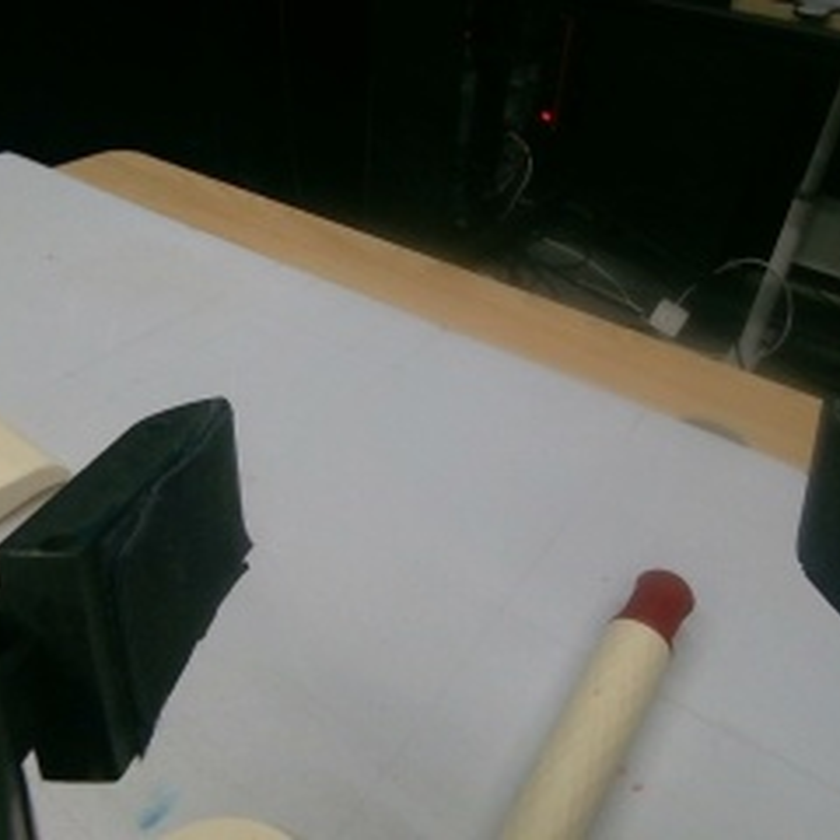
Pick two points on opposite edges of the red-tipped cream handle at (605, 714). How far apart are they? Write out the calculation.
Actual size ≈ 2.2 cm
Endpoints: (571, 697), (637, 730)
Apparent size = √((637 − 571)² + (730 − 697)²) = 74 px
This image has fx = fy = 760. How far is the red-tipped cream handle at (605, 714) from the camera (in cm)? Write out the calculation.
Depth = focal length × actual size / apparent size = 760 × 2.2 / 74 = 22.6 cm
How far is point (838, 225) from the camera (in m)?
1.463
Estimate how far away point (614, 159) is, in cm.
183.6
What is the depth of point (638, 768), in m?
0.234
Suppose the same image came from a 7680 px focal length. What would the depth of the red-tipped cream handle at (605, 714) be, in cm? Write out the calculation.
Depth = focal length × actual size / apparent size = 7680 × 2.2 / 74 = 228.3 cm
